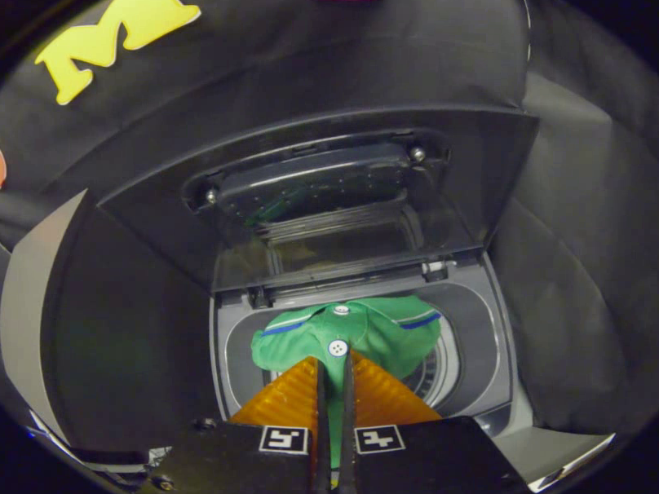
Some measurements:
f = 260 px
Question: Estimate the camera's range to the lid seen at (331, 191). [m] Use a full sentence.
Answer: The range from the camera to the lid seen at (331, 191) is 0.205 m.

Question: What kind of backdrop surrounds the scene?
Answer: Dark, black fabric-like material

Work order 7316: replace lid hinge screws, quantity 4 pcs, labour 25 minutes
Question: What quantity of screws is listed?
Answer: The work order lists 4 pcs.

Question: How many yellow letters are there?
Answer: There is one yellow letter.

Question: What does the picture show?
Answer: A gripper with orange fingers holds a green garment with blue and white trim over the opening of a small grey machine with its lid raised.

